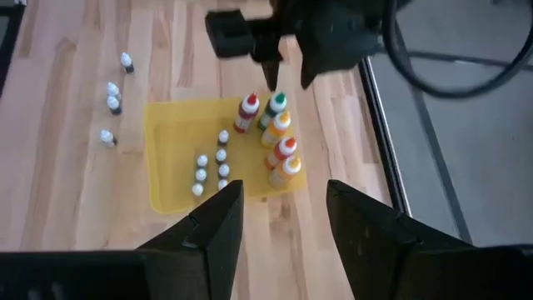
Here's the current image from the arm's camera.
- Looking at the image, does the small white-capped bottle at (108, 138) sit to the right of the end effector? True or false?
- False.
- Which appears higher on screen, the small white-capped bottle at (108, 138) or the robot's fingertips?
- The small white-capped bottle at (108, 138).
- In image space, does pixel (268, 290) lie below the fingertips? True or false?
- True.
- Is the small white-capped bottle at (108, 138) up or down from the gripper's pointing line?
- Down.
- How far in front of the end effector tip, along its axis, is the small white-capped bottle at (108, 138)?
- 32.9 centimeters.
